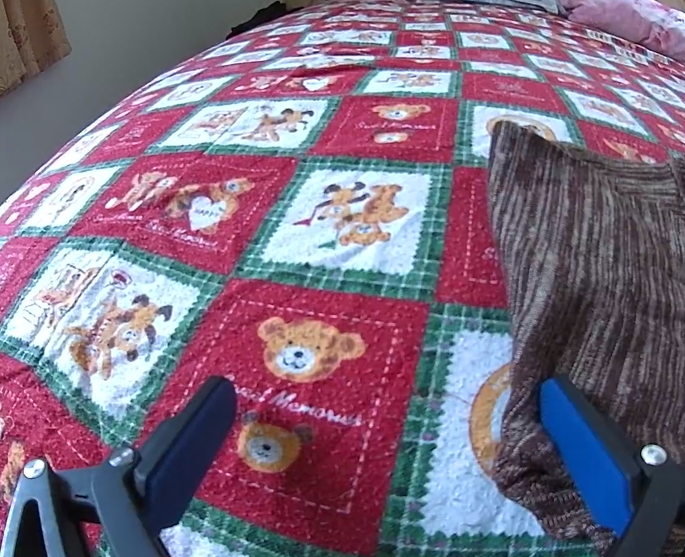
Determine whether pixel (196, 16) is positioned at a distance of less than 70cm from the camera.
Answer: no
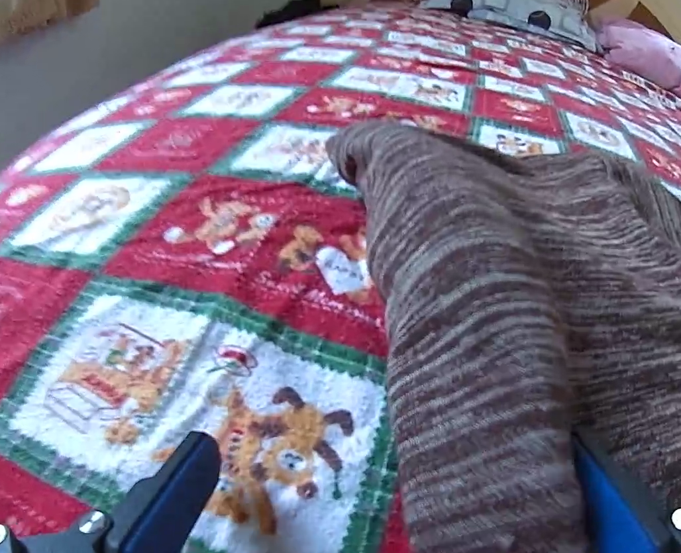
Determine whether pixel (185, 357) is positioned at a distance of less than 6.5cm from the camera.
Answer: no
